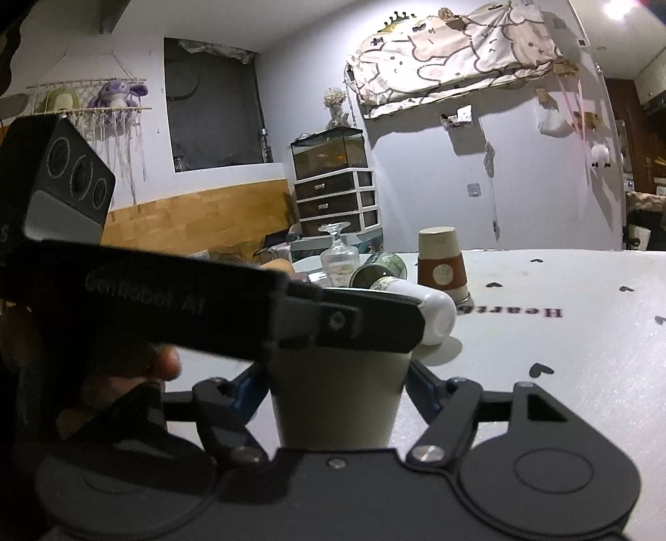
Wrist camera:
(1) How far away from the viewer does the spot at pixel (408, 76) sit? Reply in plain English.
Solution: Measured from the camera, the spot at pixel (408, 76) is 1.096 meters away.
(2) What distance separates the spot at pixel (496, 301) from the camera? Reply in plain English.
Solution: Looking through the camera, the spot at pixel (496, 301) is about 0.402 meters away.
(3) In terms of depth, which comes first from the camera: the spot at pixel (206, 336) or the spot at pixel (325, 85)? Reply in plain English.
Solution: Between the spot at pixel (206, 336) and the spot at pixel (325, 85), the one more in the foreground is the spot at pixel (206, 336).
